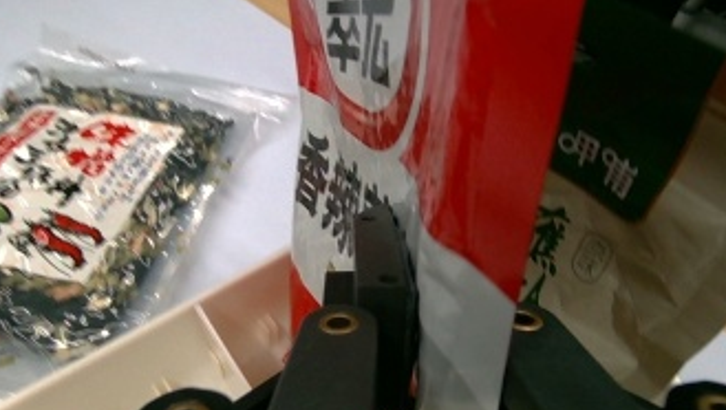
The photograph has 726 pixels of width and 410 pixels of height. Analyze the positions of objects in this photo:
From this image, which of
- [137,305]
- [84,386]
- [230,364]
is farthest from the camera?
[137,305]

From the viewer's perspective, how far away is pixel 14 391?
190mm

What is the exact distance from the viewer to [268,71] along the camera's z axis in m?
0.384

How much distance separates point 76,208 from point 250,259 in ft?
0.313

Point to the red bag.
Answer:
(424, 113)

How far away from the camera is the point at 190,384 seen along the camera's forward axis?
204mm

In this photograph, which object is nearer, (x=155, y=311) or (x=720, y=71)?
(x=720, y=71)

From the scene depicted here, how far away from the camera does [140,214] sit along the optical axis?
0.840 ft

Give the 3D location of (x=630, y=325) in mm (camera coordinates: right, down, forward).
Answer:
(72, 33, 129)

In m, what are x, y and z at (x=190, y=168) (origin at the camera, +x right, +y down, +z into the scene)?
(-0.102, -0.021, 0.284)

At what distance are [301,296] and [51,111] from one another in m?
0.233

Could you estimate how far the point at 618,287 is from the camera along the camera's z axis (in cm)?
12.8

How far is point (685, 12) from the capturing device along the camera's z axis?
4.229ft

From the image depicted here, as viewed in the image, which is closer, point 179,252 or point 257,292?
point 257,292

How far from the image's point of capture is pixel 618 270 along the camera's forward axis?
0.127 m

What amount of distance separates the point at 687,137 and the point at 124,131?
29.4cm

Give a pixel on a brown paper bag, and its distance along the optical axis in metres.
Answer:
(610, 267), 0.130 metres

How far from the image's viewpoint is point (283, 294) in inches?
8.47
